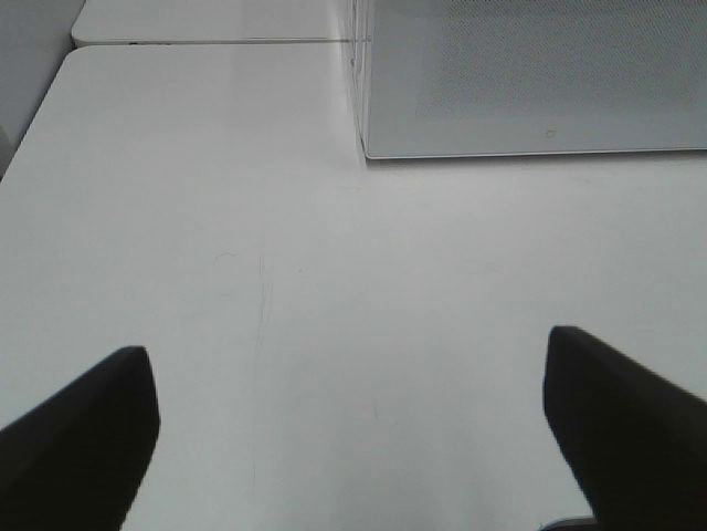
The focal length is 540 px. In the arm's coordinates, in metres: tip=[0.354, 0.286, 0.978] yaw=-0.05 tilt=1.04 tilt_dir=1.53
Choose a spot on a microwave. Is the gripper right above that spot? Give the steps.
Microwave: pixel (457, 77)
Where the gripper would land: below the picture
Offset right in the picture ≈ 0.093 m
Offset up in the picture ≈ 0.345 m
Picture right, in the arm's axes = (cos(yaw), sin(yaw)) = (cos(-0.05), sin(-0.05)) = (0.999, -0.050)
Picture up, in the arm's axes = (-sin(yaw), cos(yaw)) = (0.050, 0.999)
Move = offset right · picture right + offset up · picture up = 0.093 · (0.999, -0.050) + 0.345 · (0.050, 0.999) = (0.110, 0.340) m
Target = tip + move = (0.354, 0.286) + (0.110, 0.340) = (0.464, 0.626) m
Distance to move = √(0.110² + 0.340²) = 0.357 m
Lined up (within 0.02 m)? 0.357 ≥ 0.02, so no
